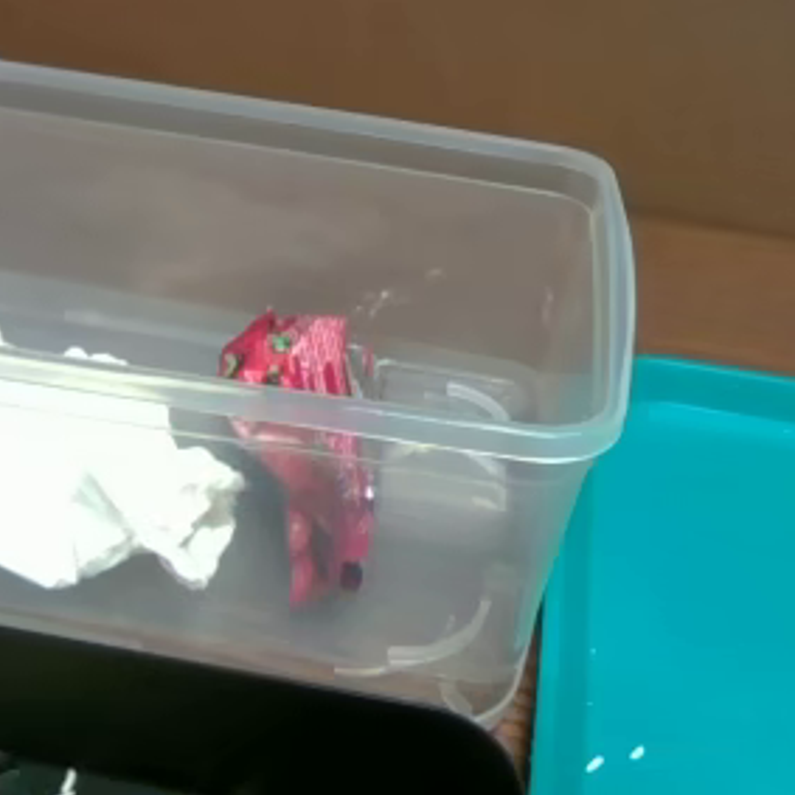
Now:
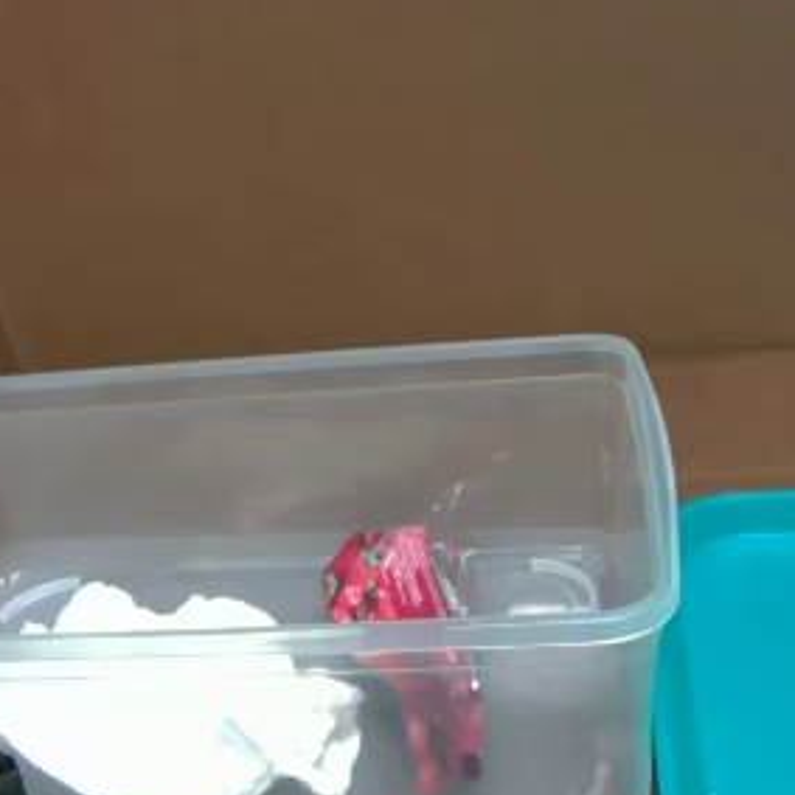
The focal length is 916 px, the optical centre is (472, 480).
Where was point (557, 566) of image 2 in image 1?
[475, 394]
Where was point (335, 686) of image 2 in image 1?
[216, 467]
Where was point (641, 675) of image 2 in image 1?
[549, 516]
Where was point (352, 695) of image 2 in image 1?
[233, 480]
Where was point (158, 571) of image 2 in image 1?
[35, 315]
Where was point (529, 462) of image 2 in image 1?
[469, 277]
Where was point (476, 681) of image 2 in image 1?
[371, 489]
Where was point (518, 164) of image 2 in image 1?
out of view
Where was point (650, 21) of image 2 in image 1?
out of view
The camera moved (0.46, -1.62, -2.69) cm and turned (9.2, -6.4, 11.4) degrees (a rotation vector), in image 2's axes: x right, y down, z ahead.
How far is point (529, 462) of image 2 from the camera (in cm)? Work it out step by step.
Same point in image 1: (469, 277)
Lens distortion: small
Corrected for the turn = (469, 277) rotated by (-9.2, 6.4, -11.4) degrees = (545, 420)
Shift in y = 420 - 462 = -42 px
Pixels from centre = 420 - 480 = -60 px
Depth = (focal length · move down - pixels from centre · move ahead) / shift = (916 · (-1.62) - (-60) · (-2.69)) / (-42) = (-1483.92 - 161.4) / (-42) = -1645.32 / (-42) = 39.2 cm
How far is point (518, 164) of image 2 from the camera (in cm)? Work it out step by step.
Same point in image 1: out of view, so can't triangulate
Estimated depth ≈ 56.1 cm
